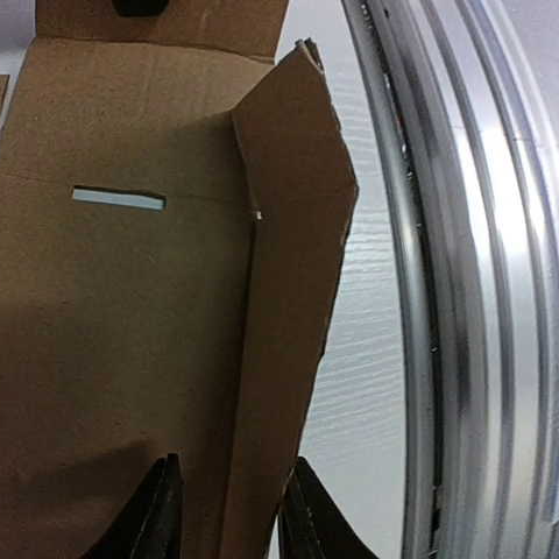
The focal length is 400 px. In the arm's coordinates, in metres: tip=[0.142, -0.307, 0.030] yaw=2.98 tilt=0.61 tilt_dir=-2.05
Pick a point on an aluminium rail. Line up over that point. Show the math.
Aluminium rail: pixel (475, 291)
Where the gripper would land: (213, 449)
Gap right in the picture ~ 0.106 m
Gap up in the picture ~ 0.052 m
Picture right, in the arm's axes = (cos(yaw), sin(yaw)) = (cos(2.98), sin(2.98)) = (-0.987, 0.161)
Picture up, in the arm's axes = (-sin(yaw), cos(yaw)) = (-0.161, -0.987)
Move = gap right * picture right + gap up * picture up = 0.106 * (-0.987, 0.161) + 0.052 * (-0.161, -0.987) = (-0.113, -0.034) m
Goal = tip + move = (0.142, -0.307) + (-0.113, -0.034) = (0.029, -0.341) m
Length of the move = sqrt((-0.113)**2 + (-0.034)**2) = 0.118 m
Lined up before the move (within 0.02 m)? 0.118 >= 0.02, so no
